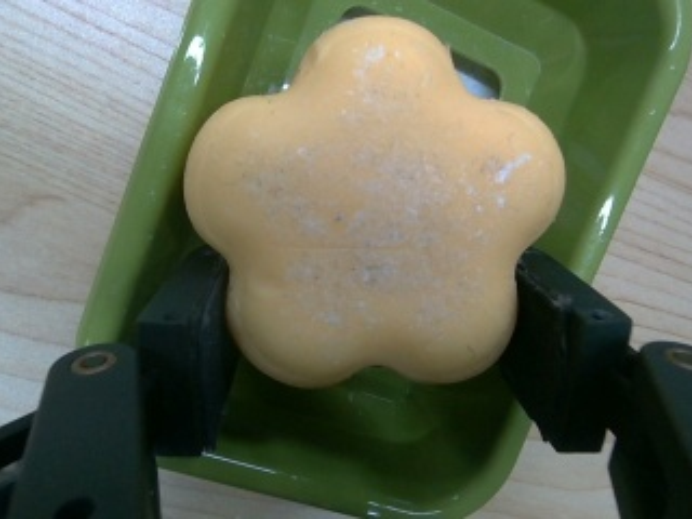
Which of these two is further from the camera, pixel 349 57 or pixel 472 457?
pixel 472 457

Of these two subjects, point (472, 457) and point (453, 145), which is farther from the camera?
point (472, 457)

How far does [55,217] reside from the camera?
4.43 inches

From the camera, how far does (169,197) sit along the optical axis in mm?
72

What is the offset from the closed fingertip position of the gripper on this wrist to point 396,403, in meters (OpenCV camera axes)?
(0.007, 0.032, 0.014)

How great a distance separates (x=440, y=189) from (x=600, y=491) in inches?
5.37

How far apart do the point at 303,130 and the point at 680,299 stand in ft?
0.46

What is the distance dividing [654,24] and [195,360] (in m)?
0.11

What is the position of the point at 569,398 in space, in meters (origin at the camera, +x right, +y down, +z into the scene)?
(0.034, 0.021, 0.073)

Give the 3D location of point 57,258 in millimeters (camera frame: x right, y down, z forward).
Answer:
(-71, 0, 114)

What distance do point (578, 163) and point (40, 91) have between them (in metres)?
0.13

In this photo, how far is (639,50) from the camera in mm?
102

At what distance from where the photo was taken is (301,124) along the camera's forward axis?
0.230 ft

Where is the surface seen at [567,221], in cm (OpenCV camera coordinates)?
(4.7, -0.8, 10.0)

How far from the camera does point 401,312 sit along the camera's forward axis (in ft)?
0.24

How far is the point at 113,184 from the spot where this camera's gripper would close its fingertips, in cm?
6.8

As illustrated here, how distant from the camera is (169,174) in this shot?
70 millimetres

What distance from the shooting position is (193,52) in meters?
0.08

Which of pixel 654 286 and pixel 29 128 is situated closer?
pixel 29 128

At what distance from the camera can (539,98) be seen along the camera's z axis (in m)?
0.12

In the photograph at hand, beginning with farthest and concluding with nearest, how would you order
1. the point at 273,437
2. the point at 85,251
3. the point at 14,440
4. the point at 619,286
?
the point at 619,286 > the point at 85,251 > the point at 273,437 > the point at 14,440

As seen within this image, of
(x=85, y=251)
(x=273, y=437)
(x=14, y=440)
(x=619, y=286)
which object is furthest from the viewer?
(x=619, y=286)

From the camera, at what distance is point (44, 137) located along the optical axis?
0.11 metres

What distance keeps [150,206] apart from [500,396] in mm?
81

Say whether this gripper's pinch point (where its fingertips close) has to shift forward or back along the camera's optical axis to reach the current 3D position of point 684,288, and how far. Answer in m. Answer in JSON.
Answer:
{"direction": "forward", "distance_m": 0.036}

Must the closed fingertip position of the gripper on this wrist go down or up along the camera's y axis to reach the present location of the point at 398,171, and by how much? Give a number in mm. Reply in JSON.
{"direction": "up", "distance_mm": 20}
